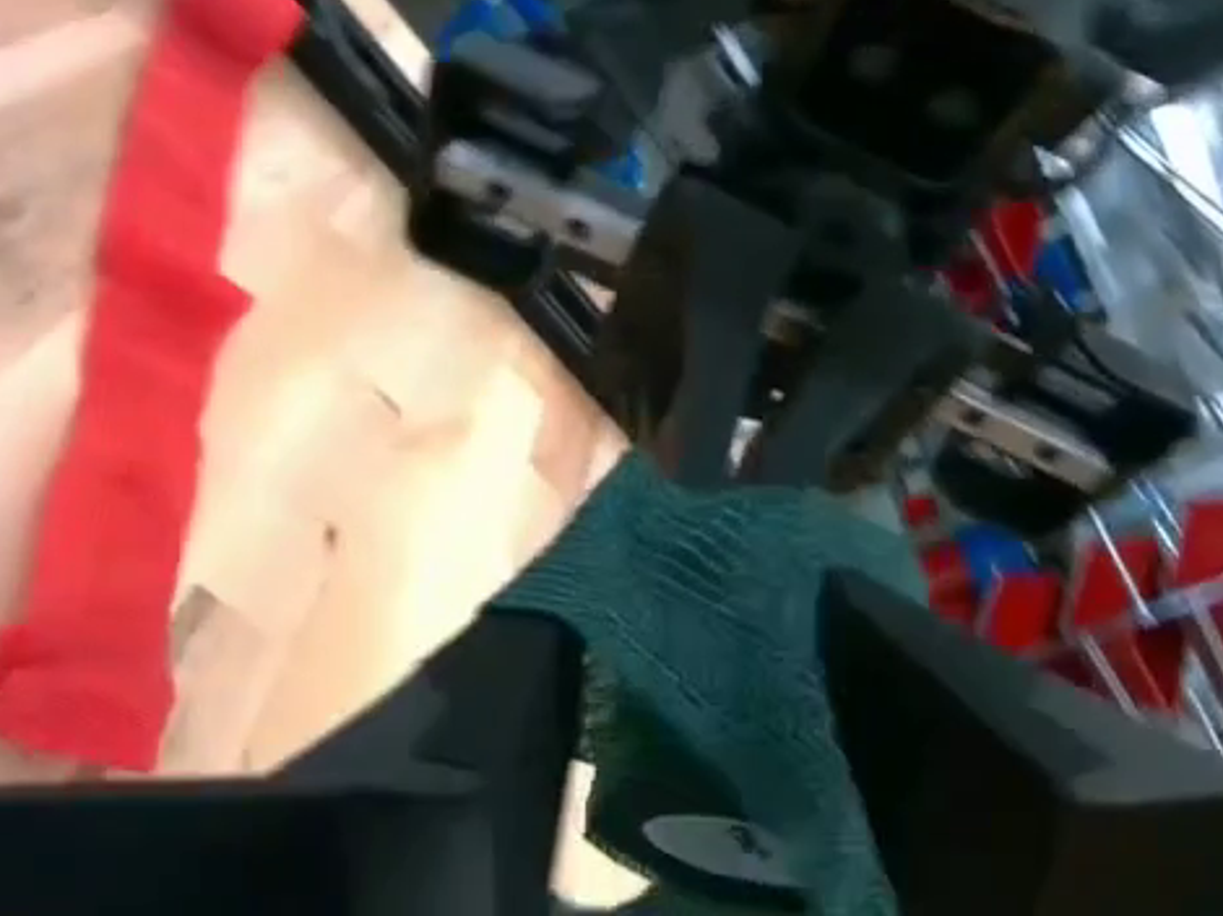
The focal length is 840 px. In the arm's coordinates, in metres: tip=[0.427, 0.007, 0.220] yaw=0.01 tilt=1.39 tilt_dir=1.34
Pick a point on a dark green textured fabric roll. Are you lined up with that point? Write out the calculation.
Dark green textured fabric roll: at (677, 573)
Going straight down, the gripper lands: below the image
Offset right in the image ≈ -0.011 m
Offset up in the image ≈ -0.007 m (measured parallel to the ground, though from here the point appears above the landing spot)
Image right, in the arm's axes = (cos(yaw), sin(yaw)) = (cos(0.01), sin(0.01)) = (1.000, 0.010)
Image up, in the arm's axes = (-sin(yaw), cos(yaw)) = (-0.010, 1.000)
Move = offset right · image right + offset up · image up = -0.011 · (1.000, 0.010) + (-0.007) · (-0.010, 1.000) = (-0.011, -0.007) m
New position = tip + move = (0.427, 0.007) + (-0.011, -0.007) = (0.416, 0.000) m
Length of the move = √((-0.011)² + (-0.007)²) = 0.013 m
Lined up (within 0.02 m)? 0.013 < 0.02, so yes
